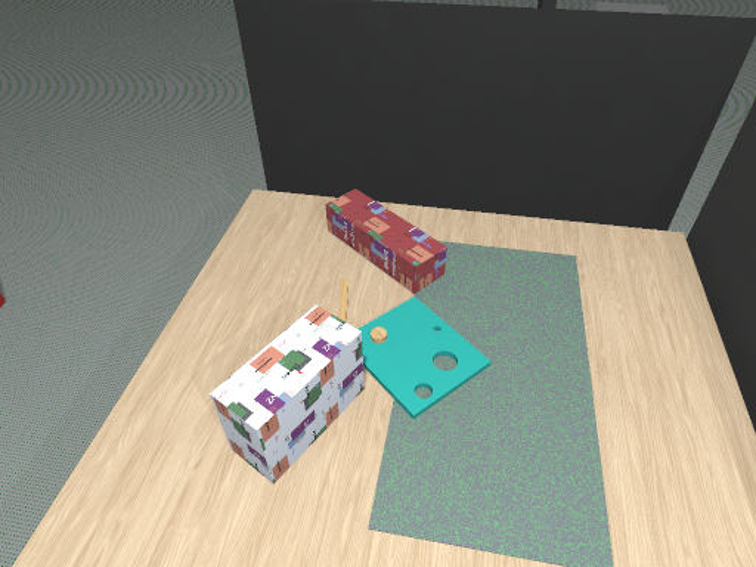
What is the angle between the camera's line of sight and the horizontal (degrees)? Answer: about 43°
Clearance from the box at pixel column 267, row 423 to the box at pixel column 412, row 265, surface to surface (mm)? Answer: about 214 millimetres
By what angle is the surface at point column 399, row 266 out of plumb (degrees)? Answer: about 1°
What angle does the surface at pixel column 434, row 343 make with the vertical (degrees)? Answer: about 89°
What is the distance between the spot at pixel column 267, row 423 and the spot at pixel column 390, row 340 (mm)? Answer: about 293 millimetres
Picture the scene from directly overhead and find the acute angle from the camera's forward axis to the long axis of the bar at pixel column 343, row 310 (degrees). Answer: about 1°
